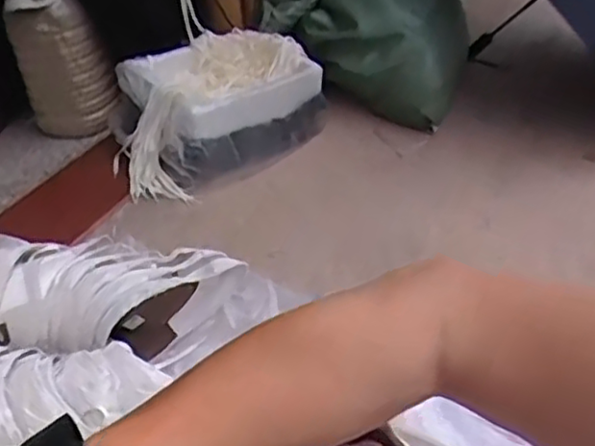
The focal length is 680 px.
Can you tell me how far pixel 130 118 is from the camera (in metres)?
1.350

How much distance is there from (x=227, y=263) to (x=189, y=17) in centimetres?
72.7

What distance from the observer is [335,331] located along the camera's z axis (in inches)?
11.48

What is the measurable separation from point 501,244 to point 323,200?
1.222 feet

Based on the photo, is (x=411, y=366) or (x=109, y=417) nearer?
(x=411, y=366)

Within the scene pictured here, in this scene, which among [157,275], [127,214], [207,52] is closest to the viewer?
[157,275]

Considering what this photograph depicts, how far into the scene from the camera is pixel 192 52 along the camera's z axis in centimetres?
138.9

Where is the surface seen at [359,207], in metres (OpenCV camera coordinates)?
(0.125, -0.032, 1.385)

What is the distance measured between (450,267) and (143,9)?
1225mm

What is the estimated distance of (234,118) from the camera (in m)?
1.273

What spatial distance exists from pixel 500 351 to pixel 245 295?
2.541ft

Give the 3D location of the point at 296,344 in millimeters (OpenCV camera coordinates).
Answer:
(0, 52, 290)

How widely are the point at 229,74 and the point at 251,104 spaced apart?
0.440ft

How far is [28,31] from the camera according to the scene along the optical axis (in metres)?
1.353

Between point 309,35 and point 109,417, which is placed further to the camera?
point 309,35

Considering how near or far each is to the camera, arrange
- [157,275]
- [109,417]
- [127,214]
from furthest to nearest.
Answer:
1. [127,214]
2. [157,275]
3. [109,417]

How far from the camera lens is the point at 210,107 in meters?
1.256

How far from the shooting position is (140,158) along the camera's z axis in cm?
129.7

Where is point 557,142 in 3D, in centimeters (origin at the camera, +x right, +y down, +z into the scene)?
(53.8, -16.6, 140.4)

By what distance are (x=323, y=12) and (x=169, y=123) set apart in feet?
1.353

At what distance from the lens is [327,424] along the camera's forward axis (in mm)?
296

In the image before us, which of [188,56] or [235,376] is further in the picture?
[188,56]

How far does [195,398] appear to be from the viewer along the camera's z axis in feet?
0.936
